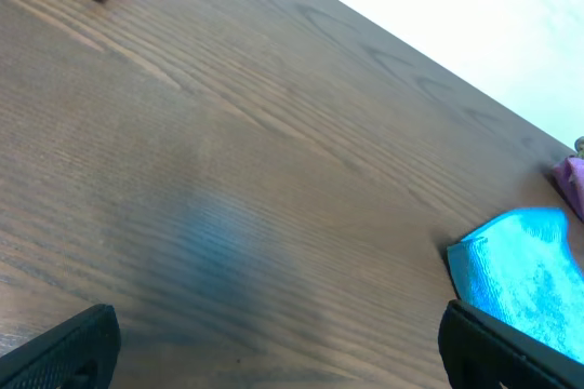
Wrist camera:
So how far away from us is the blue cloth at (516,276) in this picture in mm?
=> About 346 mm
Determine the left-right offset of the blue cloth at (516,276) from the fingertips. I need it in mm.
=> Right by 243 mm
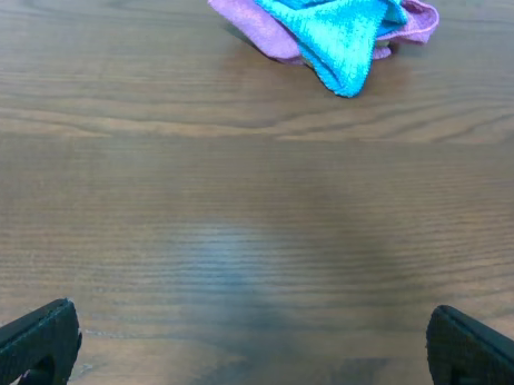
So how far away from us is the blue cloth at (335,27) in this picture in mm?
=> About 329 mm
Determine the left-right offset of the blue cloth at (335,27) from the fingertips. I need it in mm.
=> Right by 77 mm
